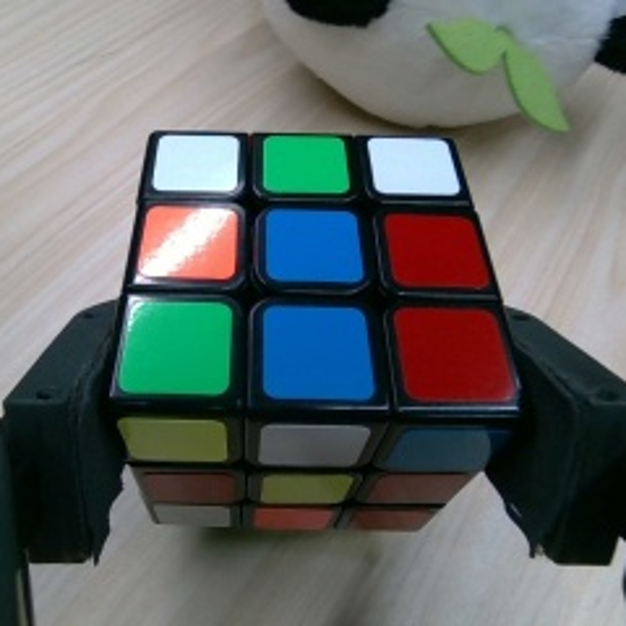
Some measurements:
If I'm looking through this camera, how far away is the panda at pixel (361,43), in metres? 0.187 metres, roughly.
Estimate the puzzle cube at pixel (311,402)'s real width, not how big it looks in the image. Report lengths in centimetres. I'd put it at 5.1 centimetres.
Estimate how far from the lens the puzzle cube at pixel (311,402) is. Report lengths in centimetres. The depth is 6.9 centimetres.
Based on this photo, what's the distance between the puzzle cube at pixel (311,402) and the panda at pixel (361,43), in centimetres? About 15.8 centimetres apart.
